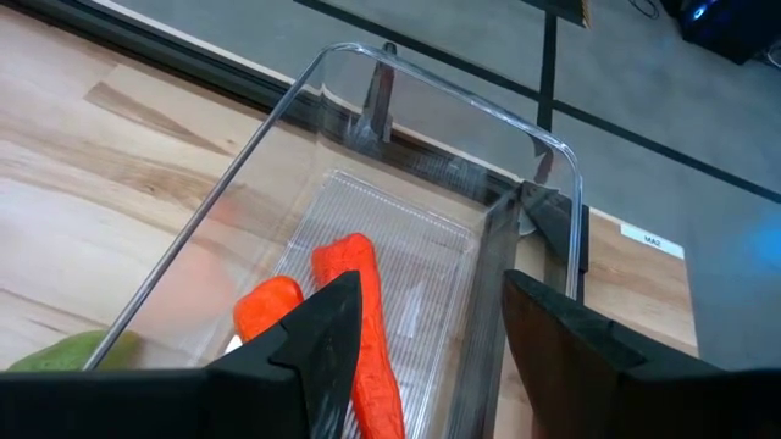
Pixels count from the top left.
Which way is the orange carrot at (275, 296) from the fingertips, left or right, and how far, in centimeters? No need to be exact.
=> left: 7 centimeters
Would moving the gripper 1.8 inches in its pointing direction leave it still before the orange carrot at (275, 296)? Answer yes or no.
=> yes
